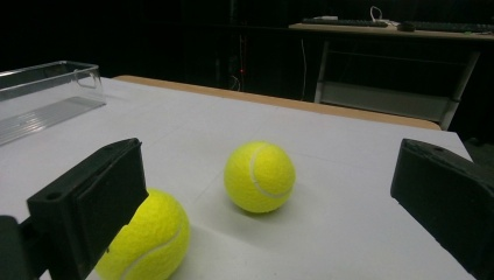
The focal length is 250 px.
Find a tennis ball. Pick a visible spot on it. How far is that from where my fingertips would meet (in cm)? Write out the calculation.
Where the fingertips would meet: at (266, 154), depth ≈ 11.2 cm
Tennis ball: at (260, 169), depth ≈ 20.8 cm
Ahead = object depth - fingertip depth = 20.8 - 11.2 = 9.6 cm
Right of the fingertips ≈ 0.3 cm
Down from the fingertips ≈ 1.8 cm
Distance = √(ahead² + right² + down²) = √(9.6² + 0.3² + 1.8²) = 9.8 cm
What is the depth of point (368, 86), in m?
1.494
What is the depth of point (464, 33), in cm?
104.6
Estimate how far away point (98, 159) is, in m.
0.072
